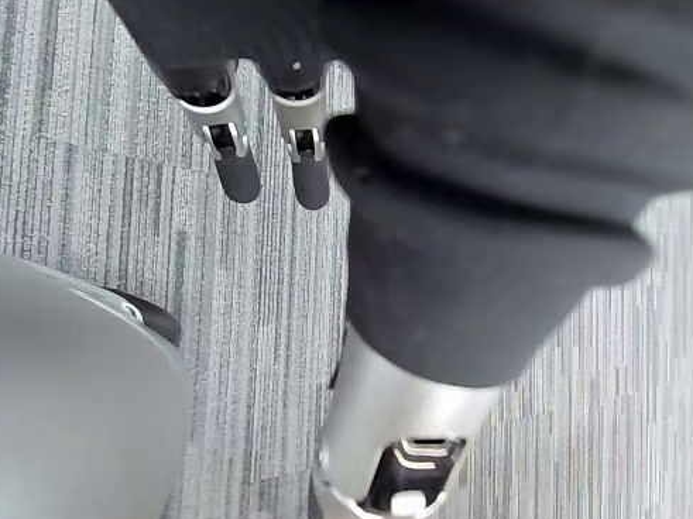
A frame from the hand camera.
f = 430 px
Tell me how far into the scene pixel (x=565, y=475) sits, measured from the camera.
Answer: 123.3 centimetres.
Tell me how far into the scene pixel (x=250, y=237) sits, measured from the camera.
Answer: 67.9 centimetres.
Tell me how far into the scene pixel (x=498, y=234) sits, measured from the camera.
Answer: 5.0 centimetres.
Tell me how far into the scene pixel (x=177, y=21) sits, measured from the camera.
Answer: 8.0 centimetres.
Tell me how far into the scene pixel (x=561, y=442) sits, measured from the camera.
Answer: 121.7 centimetres.
